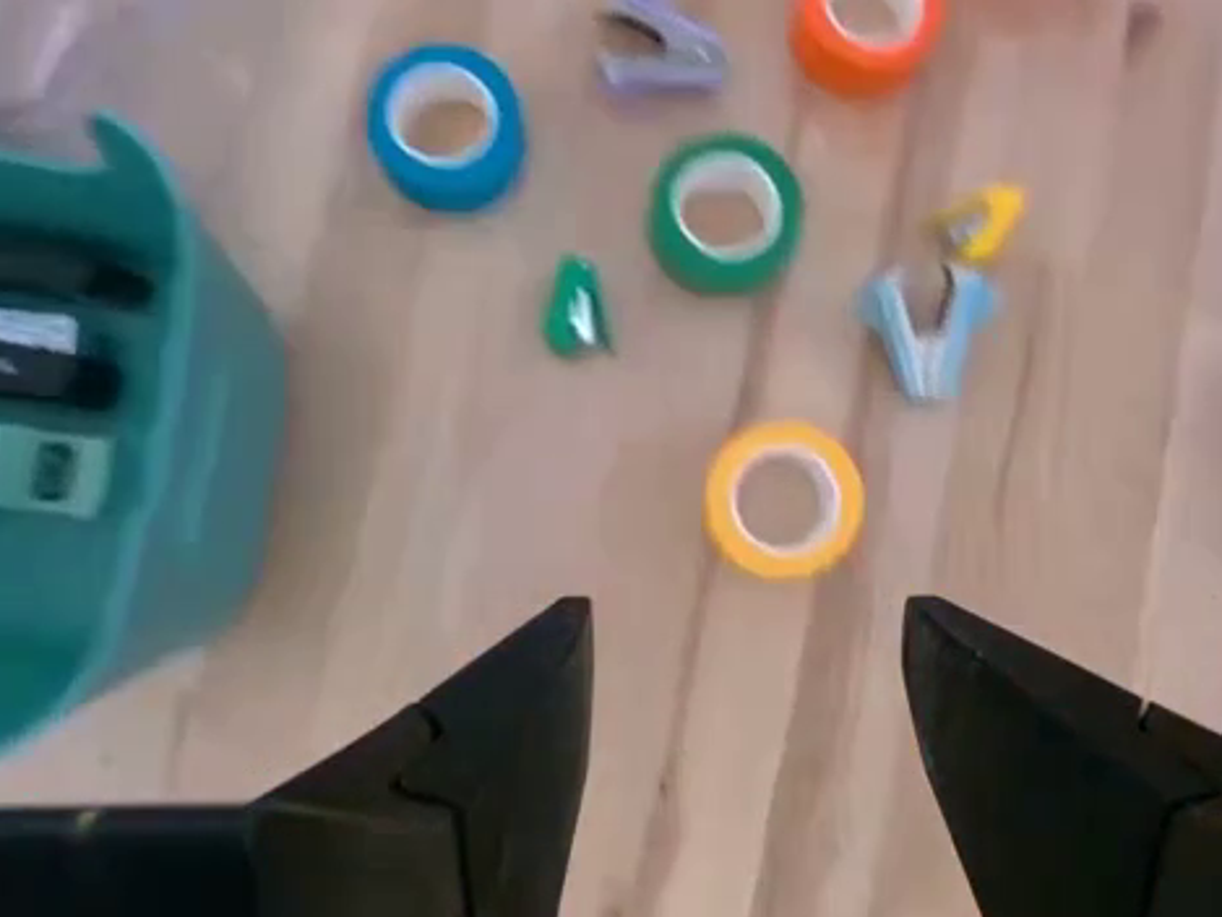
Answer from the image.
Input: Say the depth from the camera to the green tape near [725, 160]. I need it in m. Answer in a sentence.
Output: Along the camera's viewing axis, the green tape near [725, 160] is 0.341 m out.
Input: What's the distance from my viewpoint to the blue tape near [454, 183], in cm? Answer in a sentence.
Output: The depth of the blue tape near [454, 183] is 33.5 cm.
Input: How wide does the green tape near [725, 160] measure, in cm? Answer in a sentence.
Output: Edge to edge, the green tape near [725, 160] spans 6.1 cm.
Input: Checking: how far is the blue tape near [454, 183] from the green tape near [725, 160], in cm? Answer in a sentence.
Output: Going straight from the blue tape near [454, 183] to the green tape near [725, 160] covers 10.9 cm.
